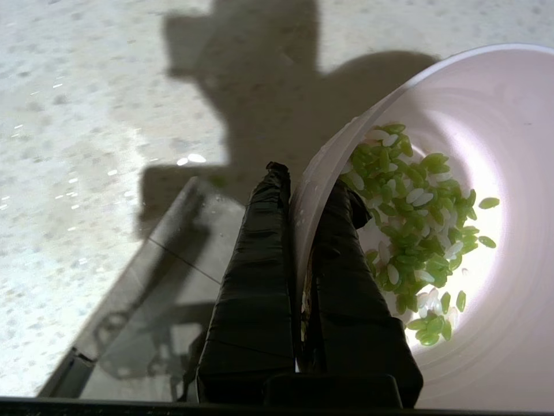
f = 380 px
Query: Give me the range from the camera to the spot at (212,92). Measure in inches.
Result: ~7.3 inches
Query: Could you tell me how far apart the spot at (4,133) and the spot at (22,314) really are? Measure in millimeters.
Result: ~90 millimeters
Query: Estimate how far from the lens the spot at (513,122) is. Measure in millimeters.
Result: ~164 millimeters
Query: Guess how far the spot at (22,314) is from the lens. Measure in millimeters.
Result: ~184 millimeters
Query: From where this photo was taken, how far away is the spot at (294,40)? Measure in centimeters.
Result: ~18.9 centimeters
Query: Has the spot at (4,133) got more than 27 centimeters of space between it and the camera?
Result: no
